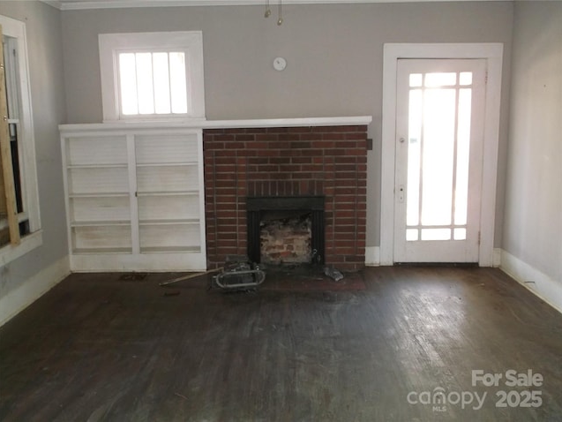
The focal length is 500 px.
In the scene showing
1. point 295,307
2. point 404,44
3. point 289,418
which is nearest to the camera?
point 289,418

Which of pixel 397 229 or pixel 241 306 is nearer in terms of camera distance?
pixel 241 306

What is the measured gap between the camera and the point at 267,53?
500 centimetres

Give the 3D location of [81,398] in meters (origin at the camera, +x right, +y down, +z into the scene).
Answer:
(-1.14, 1.07, 2.84)

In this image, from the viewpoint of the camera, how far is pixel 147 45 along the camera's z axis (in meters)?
4.98

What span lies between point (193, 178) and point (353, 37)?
2156 mm

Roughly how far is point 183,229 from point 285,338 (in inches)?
83.1

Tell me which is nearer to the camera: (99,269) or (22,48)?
(22,48)

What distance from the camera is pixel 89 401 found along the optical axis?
2.82m

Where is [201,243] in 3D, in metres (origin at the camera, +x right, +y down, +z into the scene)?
(-0.82, 0.33, 5.13)

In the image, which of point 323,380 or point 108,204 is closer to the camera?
point 323,380

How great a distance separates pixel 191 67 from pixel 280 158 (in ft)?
4.15

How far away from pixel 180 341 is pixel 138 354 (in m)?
0.31

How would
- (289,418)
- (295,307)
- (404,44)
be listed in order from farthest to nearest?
(404,44), (295,307), (289,418)

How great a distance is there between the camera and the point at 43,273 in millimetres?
4576

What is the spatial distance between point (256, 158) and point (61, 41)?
2269 mm

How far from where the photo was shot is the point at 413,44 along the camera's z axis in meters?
4.94

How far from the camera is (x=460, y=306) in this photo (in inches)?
164

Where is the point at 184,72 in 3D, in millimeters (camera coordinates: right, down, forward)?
(-969, -1392, 5030)

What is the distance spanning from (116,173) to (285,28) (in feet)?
7.45

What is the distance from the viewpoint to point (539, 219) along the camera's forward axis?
442cm

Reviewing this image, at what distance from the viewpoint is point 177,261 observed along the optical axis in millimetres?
5155

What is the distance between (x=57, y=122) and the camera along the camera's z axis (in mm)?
4885
